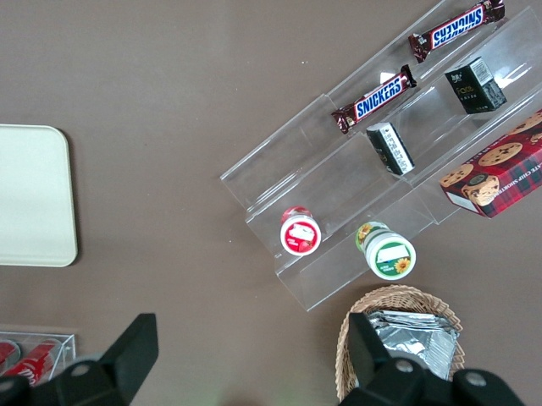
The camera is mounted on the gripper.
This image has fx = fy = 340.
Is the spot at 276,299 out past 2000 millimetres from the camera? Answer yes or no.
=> no
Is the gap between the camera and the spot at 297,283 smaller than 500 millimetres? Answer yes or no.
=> no
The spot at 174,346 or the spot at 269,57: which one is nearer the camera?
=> the spot at 269,57
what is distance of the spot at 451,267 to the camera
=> 640 millimetres
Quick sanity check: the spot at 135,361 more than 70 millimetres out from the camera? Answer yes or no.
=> yes
